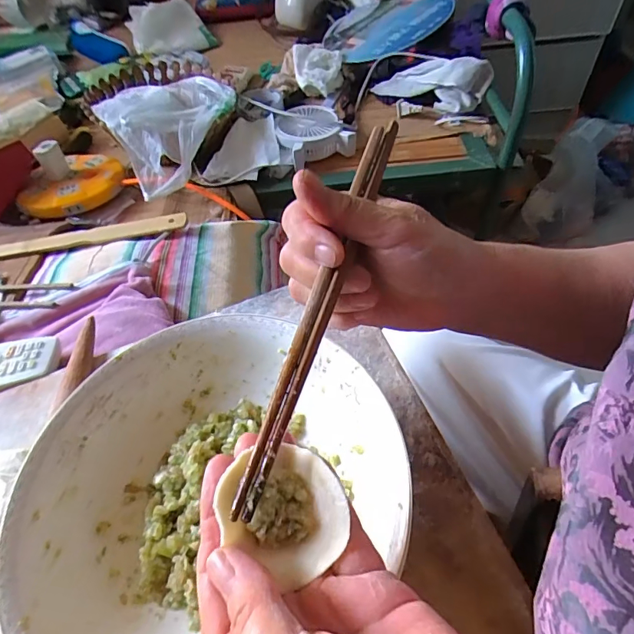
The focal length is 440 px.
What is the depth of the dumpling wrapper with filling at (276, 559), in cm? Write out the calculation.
Endpoints: (283, 442), (282, 591)
Real size: about 6.1 cm
Size in the image = sqrt((283 - 282)^2 + (591 - 442)^2) = 149 px
Depth = focal length * real size / size in the image = 440 * 6.1 / 149 = 18.0 cm
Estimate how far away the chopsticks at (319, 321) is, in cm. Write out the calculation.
Endpoints: (390, 124), (240, 521)
Real size: about 21.5 cm
Size in the image = sqrt((390 - 240)^2 + (521 - 124)^2) = 424 px
Depth = focal length * real size / size in the image = 440 * 21.5 / 424 = 22.3 cm
